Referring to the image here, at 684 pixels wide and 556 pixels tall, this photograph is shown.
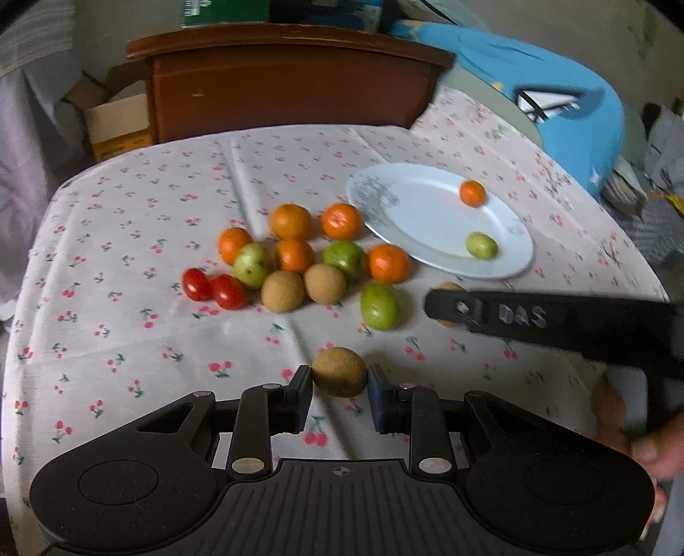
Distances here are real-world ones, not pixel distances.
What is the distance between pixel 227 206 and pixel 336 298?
0.157 meters

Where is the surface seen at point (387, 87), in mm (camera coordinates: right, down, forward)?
(73, -340, 436)

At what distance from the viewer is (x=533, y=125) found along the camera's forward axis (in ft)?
1.056

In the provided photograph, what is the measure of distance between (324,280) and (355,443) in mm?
105

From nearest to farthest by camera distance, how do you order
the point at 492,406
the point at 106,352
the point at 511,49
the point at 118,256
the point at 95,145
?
the point at 492,406
the point at 106,352
the point at 118,256
the point at 511,49
the point at 95,145

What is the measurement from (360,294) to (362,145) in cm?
30.7

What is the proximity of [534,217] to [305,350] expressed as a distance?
0.350m

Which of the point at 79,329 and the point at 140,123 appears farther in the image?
the point at 140,123

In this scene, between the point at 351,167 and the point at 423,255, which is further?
the point at 351,167

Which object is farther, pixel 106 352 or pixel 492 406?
pixel 106 352

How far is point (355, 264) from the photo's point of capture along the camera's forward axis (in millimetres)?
228

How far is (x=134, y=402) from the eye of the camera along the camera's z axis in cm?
15.2

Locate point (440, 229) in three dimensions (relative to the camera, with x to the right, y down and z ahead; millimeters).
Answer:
(99, -67, 306)

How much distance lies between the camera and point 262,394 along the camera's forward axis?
0.312 feet

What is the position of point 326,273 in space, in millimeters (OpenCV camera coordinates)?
(-11, -15, 212)

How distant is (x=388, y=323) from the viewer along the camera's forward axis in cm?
20.5

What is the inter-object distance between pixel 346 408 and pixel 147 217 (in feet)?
0.836

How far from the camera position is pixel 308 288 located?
0.212 metres

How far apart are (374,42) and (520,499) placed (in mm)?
511

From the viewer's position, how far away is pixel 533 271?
0.290 metres

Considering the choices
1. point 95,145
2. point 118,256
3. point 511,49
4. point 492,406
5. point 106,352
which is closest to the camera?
point 492,406

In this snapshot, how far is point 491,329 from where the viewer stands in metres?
0.114

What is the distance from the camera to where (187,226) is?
0.860 feet
